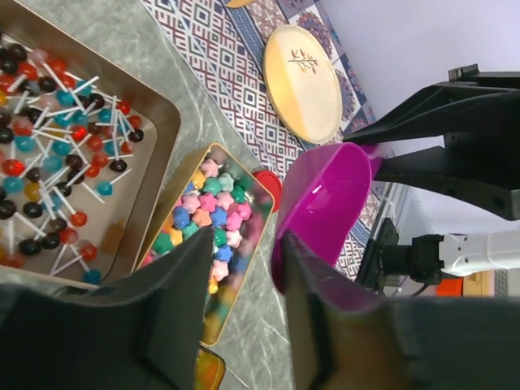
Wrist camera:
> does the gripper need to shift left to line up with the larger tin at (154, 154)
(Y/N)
Y
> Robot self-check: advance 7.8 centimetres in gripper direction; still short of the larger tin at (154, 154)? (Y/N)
Y
